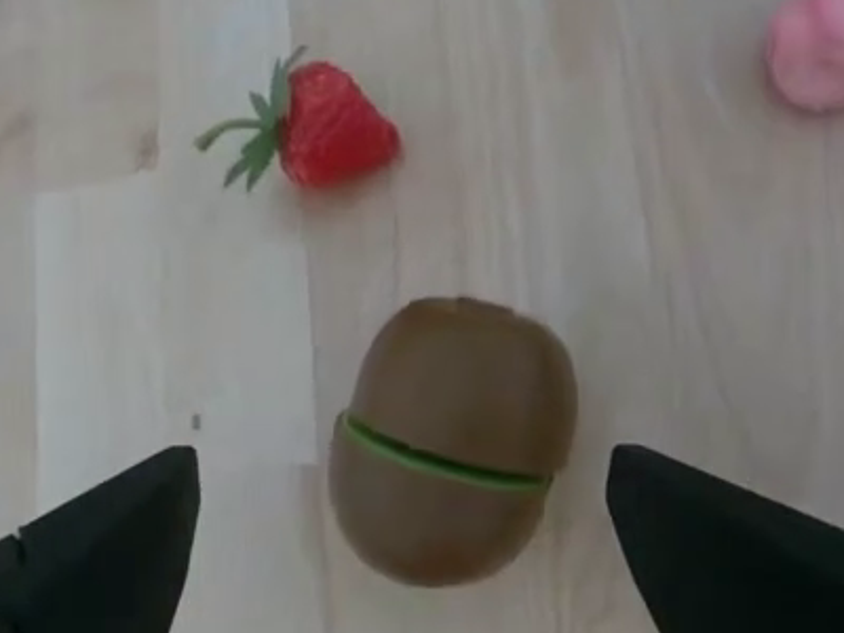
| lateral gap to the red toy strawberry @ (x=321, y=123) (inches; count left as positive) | 0.7 |
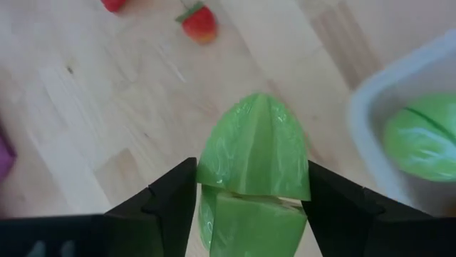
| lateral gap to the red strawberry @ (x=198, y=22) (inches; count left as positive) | 1.4 |
